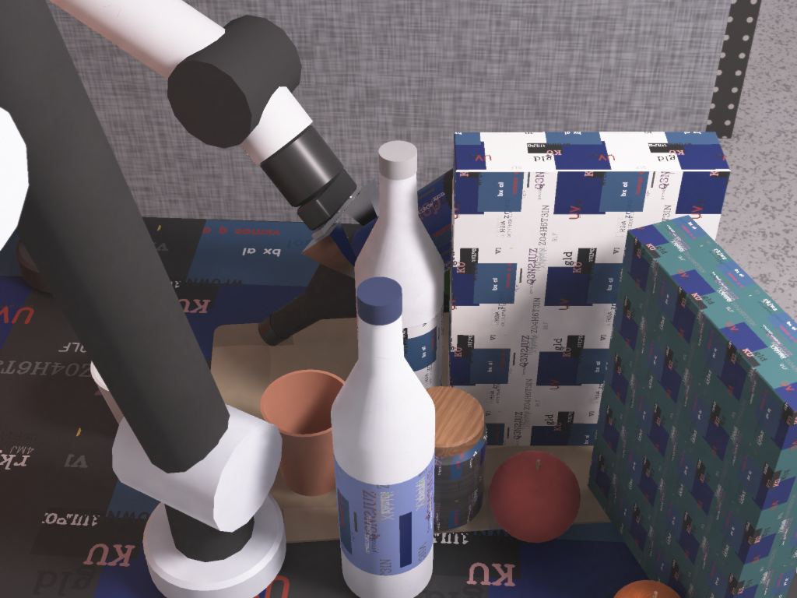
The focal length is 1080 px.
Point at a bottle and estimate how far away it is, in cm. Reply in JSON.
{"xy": [384, 456], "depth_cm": 76.2}
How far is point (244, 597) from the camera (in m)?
0.874
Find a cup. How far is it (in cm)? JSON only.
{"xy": [304, 414], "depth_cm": 98.0}
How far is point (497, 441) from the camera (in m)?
1.004
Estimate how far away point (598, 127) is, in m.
1.365
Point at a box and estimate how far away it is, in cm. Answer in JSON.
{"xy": [557, 263], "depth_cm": 86.6}
